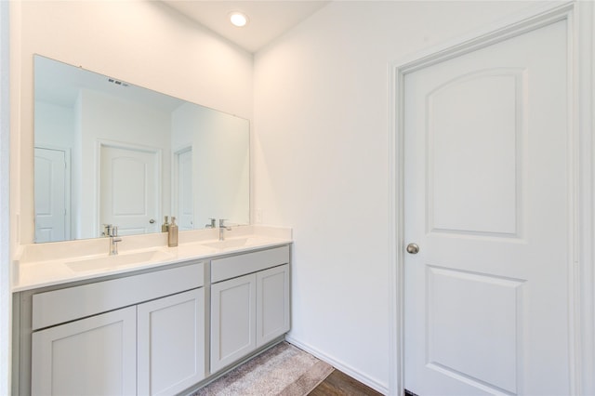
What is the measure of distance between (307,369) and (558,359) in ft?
4.58

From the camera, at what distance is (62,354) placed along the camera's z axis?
1125 mm

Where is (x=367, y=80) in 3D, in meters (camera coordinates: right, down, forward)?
(0.48, -0.80, 1.71)

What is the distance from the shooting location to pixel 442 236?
1451mm

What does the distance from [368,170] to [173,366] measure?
5.51 ft

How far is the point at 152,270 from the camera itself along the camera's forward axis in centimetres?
139

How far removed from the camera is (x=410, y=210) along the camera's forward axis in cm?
157

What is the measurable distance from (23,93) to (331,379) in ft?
8.32

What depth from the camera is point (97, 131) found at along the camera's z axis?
1.66 m

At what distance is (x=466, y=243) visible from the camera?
54.1 inches

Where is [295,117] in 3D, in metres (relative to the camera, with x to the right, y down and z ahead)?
(-0.02, -0.69, 2.17)

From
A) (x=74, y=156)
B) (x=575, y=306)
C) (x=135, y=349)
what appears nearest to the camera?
(x=575, y=306)

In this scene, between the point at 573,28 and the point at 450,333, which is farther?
the point at 450,333

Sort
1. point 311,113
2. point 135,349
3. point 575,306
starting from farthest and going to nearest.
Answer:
point 311,113, point 135,349, point 575,306

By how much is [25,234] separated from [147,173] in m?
0.74

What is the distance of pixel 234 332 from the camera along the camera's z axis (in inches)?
69.3

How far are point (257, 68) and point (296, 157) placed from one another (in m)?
1.08

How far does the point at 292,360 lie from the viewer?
1.93 meters

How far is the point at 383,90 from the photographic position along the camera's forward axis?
1632 mm

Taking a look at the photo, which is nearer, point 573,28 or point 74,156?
point 573,28

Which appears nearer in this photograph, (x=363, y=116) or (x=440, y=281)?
(x=440, y=281)

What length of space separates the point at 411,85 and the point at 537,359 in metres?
1.57

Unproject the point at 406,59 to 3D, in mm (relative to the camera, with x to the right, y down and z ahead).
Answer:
(659, -833, 1520)
